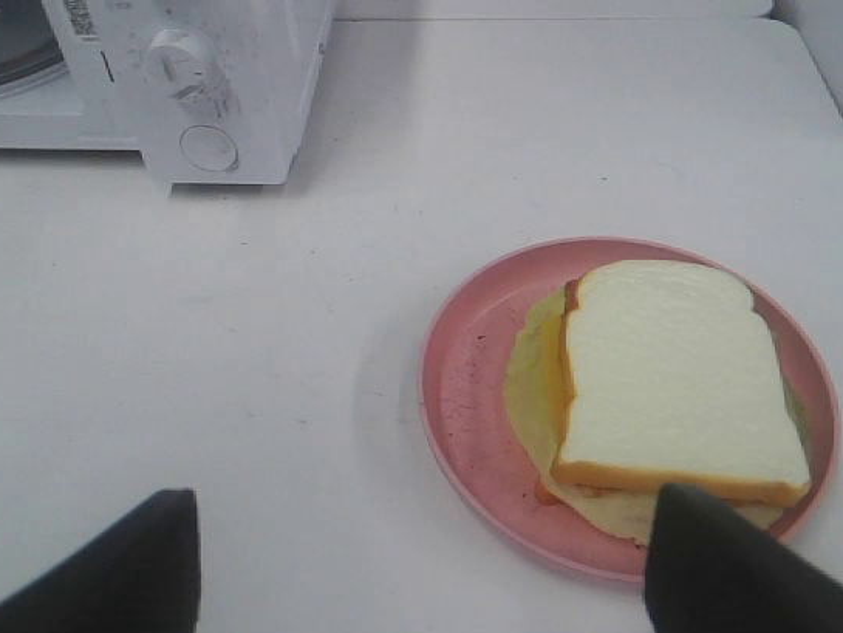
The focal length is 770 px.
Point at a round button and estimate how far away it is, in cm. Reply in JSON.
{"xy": [209, 147], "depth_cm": 50.4}
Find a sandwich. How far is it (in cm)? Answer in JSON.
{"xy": [645, 383], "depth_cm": 36.8}
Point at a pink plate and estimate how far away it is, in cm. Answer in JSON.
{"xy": [480, 455], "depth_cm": 40.1}
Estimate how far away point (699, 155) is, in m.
0.562
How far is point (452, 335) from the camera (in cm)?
43.8
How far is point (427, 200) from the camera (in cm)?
53.7
